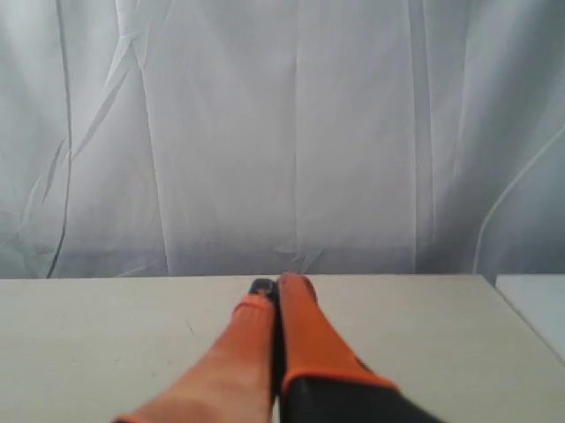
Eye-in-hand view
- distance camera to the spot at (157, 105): 0.717 m
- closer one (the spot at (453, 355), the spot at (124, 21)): The spot at (453, 355)
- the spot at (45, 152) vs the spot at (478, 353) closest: The spot at (478, 353)
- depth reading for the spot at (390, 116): 0.725 m
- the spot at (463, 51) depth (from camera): 0.687 m
